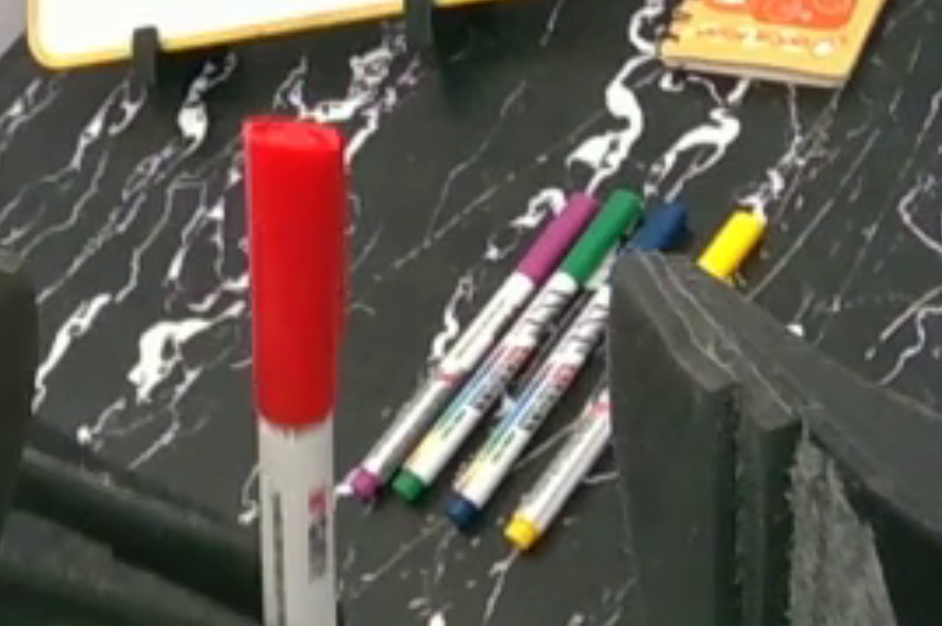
How far is the red cap near x=295, y=159 from where the picture was taken? A rough figure will do.
17 centimetres
How wide is the red cap near x=295, y=159 from the gripper's point of view? A rough figure will do.
1 centimetre
For the log: distance between the red cap near x=295, y=159 and the yellow pen cap near x=747, y=229? A rough figure will do.
35 centimetres
distance camera the yellow pen cap near x=747, y=229
A rough figure will do.
49 centimetres
